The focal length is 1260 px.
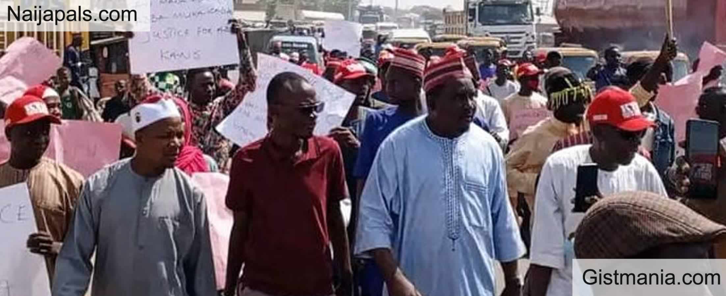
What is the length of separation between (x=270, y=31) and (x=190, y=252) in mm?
29334

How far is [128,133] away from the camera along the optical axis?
6434 millimetres

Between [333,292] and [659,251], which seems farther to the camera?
[333,292]

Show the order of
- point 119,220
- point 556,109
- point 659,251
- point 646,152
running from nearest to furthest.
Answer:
point 659,251 < point 119,220 < point 646,152 < point 556,109

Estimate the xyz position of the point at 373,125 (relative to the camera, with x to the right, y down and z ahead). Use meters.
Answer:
(0.05, -0.10, 5.62)

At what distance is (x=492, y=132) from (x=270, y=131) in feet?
11.3

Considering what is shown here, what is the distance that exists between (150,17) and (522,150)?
2187 mm

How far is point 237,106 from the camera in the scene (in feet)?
22.6

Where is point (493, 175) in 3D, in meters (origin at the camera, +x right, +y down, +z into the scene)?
(0.49, 0.11, 4.76)

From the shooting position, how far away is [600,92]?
5270mm

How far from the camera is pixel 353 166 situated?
6.16 m

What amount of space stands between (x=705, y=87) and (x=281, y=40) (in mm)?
18574

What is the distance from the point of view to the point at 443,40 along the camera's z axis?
3791 centimetres

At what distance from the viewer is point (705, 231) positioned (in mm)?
2453

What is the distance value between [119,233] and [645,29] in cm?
2315

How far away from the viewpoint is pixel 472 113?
470 centimetres

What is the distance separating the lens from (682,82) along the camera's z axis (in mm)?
8484

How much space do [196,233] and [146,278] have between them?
247 millimetres

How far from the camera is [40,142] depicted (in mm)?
4883

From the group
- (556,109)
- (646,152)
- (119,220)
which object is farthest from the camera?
(556,109)

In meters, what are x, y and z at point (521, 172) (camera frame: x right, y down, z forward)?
(0.90, 0.14, 7.17)

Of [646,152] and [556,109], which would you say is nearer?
[646,152]
